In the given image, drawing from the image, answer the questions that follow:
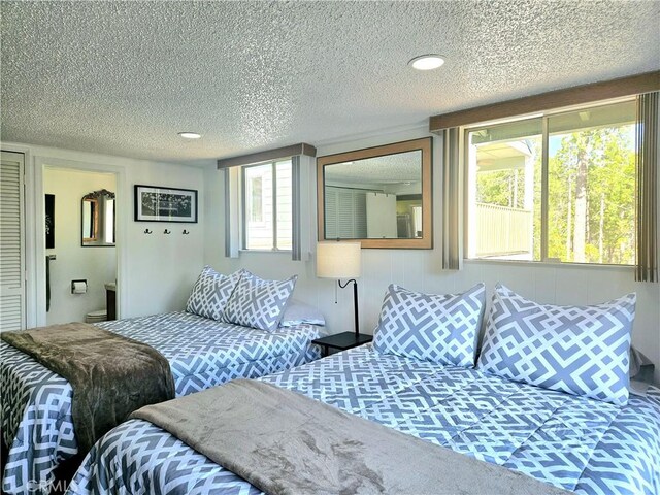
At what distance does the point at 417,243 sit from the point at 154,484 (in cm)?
238

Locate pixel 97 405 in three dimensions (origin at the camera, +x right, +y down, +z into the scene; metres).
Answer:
(-1.22, 0.83, 2.18)

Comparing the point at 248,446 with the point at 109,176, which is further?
the point at 109,176

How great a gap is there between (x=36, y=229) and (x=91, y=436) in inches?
97.8

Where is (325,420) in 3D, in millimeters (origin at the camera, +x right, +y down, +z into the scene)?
(-18, 659, 1587)

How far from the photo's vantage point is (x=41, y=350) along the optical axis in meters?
2.58

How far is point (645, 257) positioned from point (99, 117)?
3502 millimetres

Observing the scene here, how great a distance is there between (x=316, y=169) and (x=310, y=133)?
503 millimetres

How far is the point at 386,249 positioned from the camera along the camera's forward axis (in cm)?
341

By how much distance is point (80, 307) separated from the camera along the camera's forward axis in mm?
5520

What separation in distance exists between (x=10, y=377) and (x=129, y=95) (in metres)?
1.75

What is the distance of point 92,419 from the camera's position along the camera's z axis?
2.14m

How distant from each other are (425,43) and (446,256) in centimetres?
154

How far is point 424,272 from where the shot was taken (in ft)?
10.4

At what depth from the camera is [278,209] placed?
14.2ft

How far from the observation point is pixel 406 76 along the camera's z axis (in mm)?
2221

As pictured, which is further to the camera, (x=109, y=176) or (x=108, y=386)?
(x=109, y=176)

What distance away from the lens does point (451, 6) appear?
1543 millimetres

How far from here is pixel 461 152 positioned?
292 centimetres

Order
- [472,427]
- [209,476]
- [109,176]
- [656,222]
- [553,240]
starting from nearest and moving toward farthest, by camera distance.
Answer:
[209,476] → [472,427] → [656,222] → [553,240] → [109,176]

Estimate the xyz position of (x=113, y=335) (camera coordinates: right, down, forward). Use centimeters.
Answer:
(-158, 64, 304)

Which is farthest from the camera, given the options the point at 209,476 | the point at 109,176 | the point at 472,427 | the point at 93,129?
the point at 109,176

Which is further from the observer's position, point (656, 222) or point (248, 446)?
point (656, 222)
